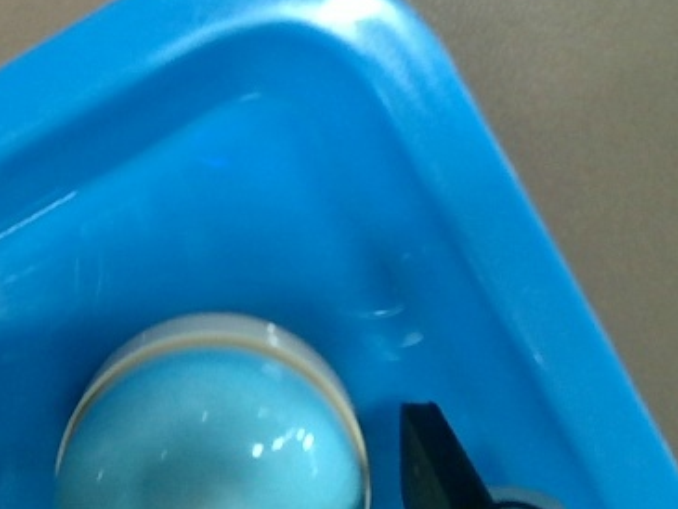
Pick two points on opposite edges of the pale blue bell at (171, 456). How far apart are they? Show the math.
True size ≈ 5.7 cm
Endpoints: (58, 456), (366, 456)
Apparent size = 366 - 58 = 308 px
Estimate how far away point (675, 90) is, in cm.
15.4
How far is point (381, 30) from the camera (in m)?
0.121
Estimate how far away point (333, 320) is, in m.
0.152
